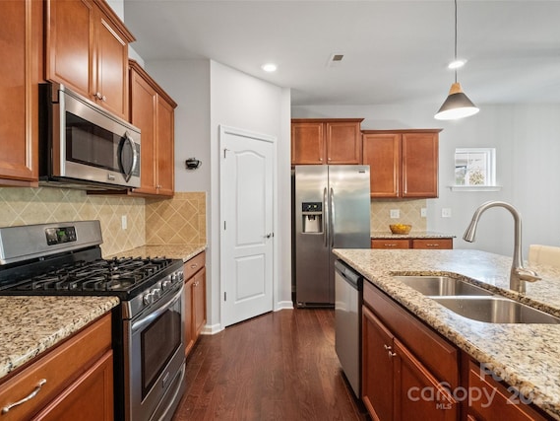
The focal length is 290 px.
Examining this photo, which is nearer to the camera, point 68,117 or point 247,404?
point 68,117

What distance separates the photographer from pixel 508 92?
400cm

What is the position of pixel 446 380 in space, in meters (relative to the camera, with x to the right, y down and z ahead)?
(0.52, 0.53, 0.93)

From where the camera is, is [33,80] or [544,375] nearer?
[544,375]

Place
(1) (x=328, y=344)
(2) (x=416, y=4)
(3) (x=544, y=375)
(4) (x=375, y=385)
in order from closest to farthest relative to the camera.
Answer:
(3) (x=544, y=375), (4) (x=375, y=385), (2) (x=416, y=4), (1) (x=328, y=344)

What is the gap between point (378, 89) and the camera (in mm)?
3808

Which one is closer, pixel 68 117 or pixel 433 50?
pixel 68 117

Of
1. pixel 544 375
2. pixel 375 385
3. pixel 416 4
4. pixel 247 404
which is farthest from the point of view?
pixel 416 4

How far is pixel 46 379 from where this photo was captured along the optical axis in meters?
0.79

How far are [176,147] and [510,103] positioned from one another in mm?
4794

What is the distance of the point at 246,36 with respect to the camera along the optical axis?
252cm

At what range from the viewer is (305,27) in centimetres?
242

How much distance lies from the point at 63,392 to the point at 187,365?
60.6 inches

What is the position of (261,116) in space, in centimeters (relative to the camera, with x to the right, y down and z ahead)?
(-22, -108, 332)

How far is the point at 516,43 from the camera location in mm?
2807

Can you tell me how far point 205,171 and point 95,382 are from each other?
209cm

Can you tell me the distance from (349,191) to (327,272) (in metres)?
1.03

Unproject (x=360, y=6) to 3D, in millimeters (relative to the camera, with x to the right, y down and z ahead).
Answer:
(598, -1523, 2190)

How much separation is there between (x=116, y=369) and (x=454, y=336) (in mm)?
1241

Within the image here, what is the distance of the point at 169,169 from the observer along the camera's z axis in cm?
272

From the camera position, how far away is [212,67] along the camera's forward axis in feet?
9.48

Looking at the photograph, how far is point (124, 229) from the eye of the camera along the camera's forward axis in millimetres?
2419

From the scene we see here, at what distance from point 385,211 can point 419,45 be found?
2238mm
